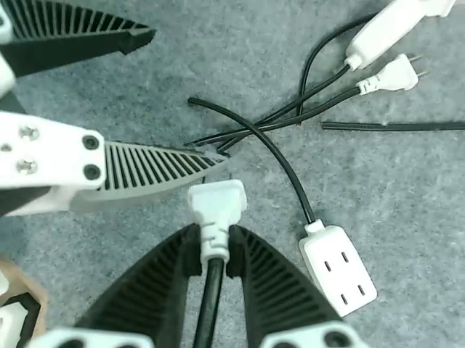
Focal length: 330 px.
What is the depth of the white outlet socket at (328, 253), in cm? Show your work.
True span ≈ 5.4 cm
Endpoints: (312, 224), (358, 308)
Apparent span = √((358 − 312)² + (308 − 224)²) = 96 px
Distance from the camera = focal length × true span / apparent span = 330 × 5.4 / 96 = 18.6 cm
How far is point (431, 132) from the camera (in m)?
0.228
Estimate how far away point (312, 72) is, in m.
0.234
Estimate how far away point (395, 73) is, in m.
0.222
